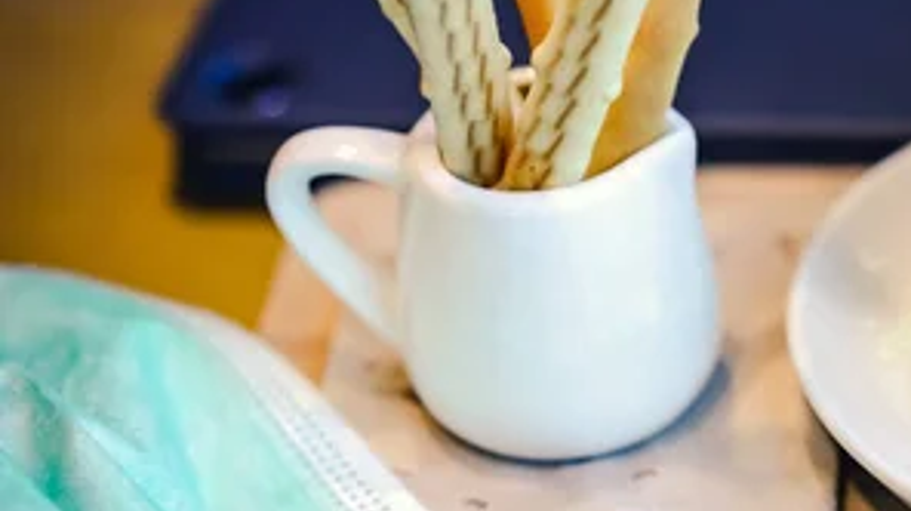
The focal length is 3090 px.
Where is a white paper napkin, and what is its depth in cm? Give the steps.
Location: (672, 475)
Opposite edges: (407, 481), (795, 383)
Size in the image = √((795 - 407)² + (481 - 383)²) = 400 px
Real size ≈ 6.8 cm
Distance = focal length × real size / size in the image = 3090 × 6.8 / 400 = 52.5 cm
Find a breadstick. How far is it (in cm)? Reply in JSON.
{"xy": [675, 1], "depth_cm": 49.8}
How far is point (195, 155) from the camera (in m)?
0.622
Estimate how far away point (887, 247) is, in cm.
57.4
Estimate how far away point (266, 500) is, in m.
0.511
